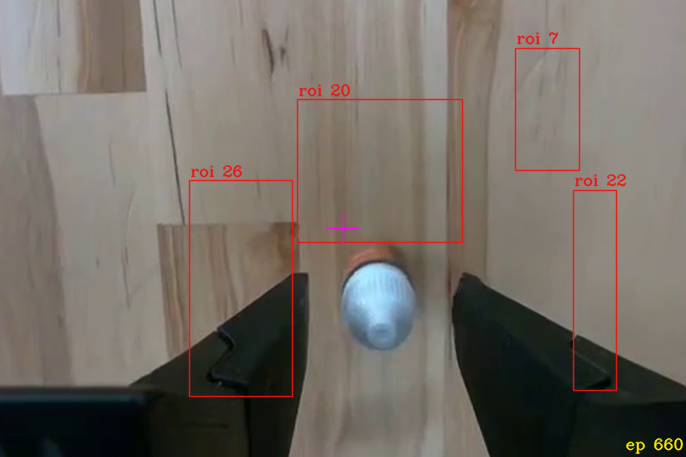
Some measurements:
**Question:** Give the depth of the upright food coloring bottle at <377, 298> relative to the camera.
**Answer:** It's about 110 mm away.

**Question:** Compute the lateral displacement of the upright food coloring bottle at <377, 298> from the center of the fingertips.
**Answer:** It's 3 mm left.

